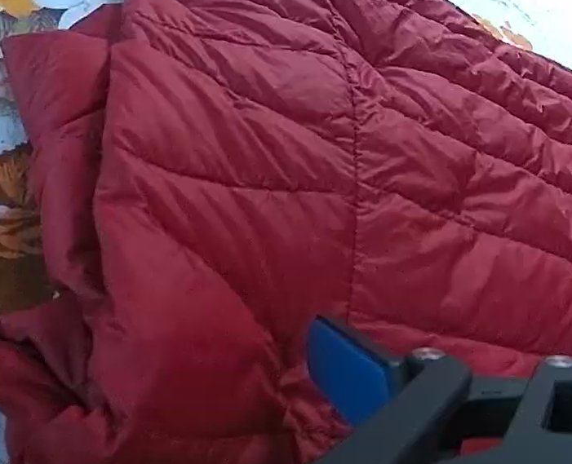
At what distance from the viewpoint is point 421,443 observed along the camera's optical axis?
0.08m

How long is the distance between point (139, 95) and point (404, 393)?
12.2 centimetres

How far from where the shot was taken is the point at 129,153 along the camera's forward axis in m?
0.16

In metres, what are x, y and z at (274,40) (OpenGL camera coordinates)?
(-0.003, 0.075, -0.234)

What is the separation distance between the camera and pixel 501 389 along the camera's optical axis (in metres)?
0.10

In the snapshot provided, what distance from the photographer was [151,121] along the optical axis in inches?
6.77

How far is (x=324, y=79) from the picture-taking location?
0.23 metres

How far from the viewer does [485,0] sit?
479 millimetres

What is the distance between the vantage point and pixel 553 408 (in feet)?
0.31

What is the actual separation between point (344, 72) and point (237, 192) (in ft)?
0.29

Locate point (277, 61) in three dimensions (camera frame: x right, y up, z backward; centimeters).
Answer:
(-0.2, 6.2, -22.1)

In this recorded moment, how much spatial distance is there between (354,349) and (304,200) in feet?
0.22

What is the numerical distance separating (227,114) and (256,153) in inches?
0.61

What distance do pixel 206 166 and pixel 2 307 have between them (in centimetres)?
7.5

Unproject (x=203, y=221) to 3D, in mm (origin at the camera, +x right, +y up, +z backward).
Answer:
(-22, 3, -162)

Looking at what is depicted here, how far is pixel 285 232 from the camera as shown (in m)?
0.18

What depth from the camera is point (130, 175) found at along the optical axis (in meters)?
0.16
